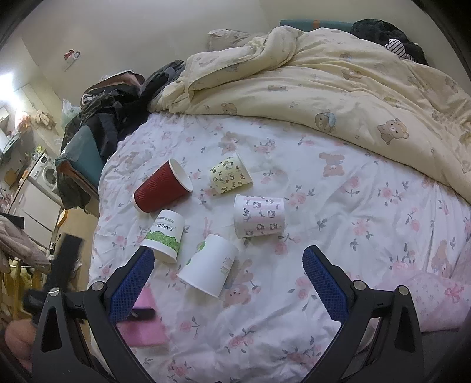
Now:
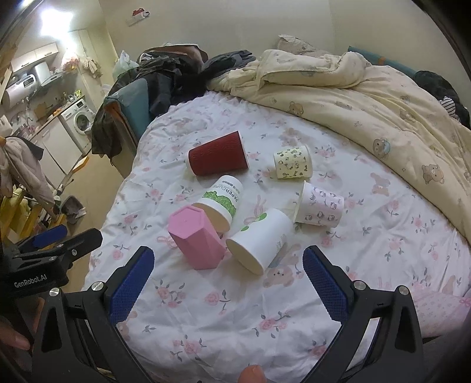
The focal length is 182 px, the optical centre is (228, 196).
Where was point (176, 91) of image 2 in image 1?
[122, 124]
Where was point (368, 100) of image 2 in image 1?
[305, 71]
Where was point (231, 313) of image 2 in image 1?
[204, 336]
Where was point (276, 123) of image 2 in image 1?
[215, 130]
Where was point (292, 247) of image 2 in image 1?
[244, 263]
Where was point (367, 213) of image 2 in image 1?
[321, 203]
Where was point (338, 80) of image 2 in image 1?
[268, 62]
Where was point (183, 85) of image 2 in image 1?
[127, 115]
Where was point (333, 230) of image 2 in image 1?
[285, 233]
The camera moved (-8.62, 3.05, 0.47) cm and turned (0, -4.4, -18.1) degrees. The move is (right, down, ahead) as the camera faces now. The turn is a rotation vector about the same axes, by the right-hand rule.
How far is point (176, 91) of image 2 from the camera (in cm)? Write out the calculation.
In image 1: (122, 124)
Lens distortion: too large to triangulate
Estimated depth ≈ 83.7 cm
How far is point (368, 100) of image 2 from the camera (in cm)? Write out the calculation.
In image 1: (305, 71)
Lens distortion: too large to triangulate
Estimated depth ≈ 40.1 cm
